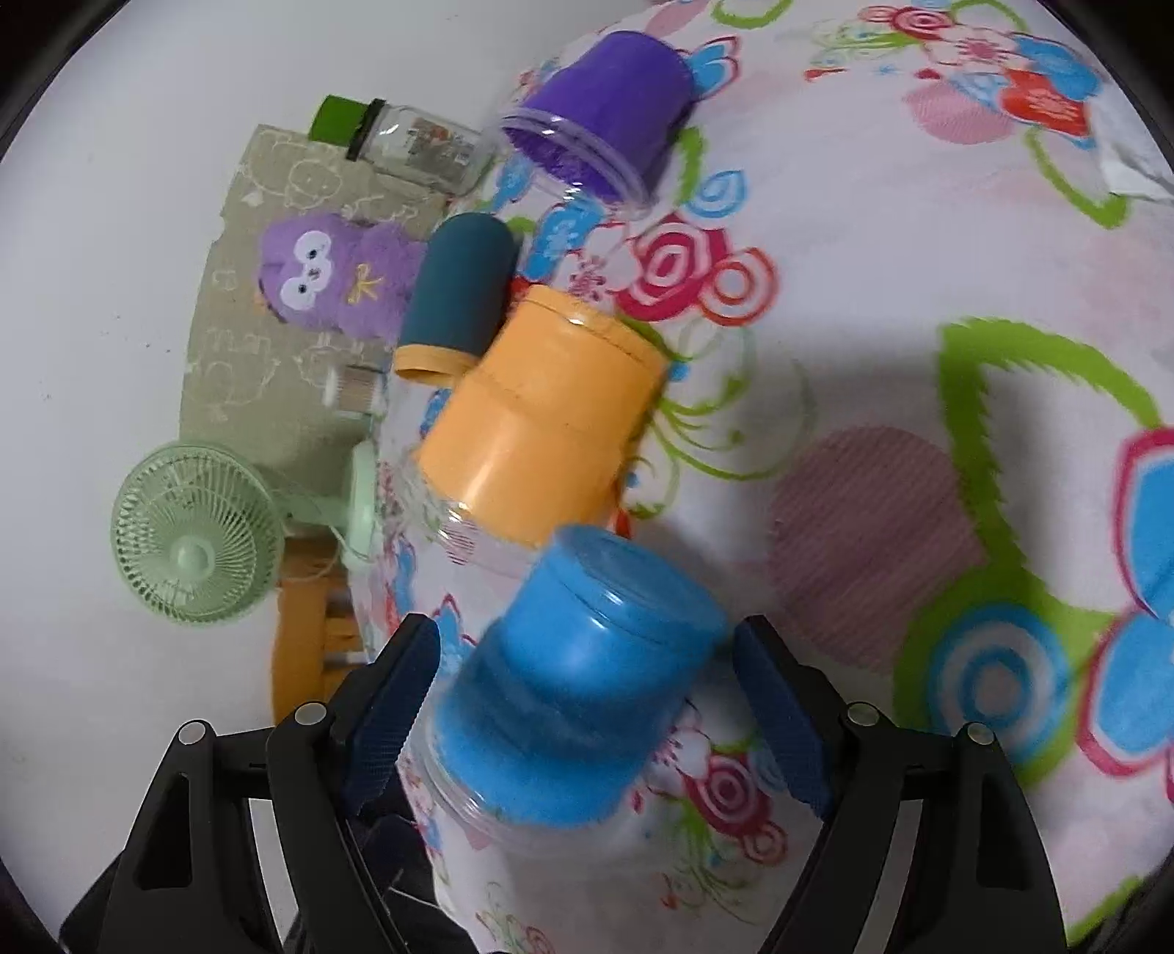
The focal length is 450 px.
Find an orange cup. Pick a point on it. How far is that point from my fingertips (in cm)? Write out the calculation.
Where the fingertips would meet: at (588, 625), depth: about 12.9 cm
Orange cup: at (527, 445), depth: about 12.5 cm
Forward = object depth - fingertip depth = 12.5 - 12.9 = -0.4 cm
Right of the fingertips: about -1.7 cm
Down from the fingertips: about -5.2 cm
Straight-line distance = sqrt(forward^2 + right^2 + down^2) = sqrt((-0.4)^2 + (-1.7)^2 + (-5.2)^2) = 5.5 cm
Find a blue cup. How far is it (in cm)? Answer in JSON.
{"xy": [577, 684], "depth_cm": 9.6}
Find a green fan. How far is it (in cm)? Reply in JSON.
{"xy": [197, 528], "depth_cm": 32.9}
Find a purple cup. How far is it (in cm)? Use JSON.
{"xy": [601, 124], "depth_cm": 12.2}
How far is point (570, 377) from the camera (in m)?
0.12
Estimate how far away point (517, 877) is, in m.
0.20
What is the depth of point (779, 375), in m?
0.12
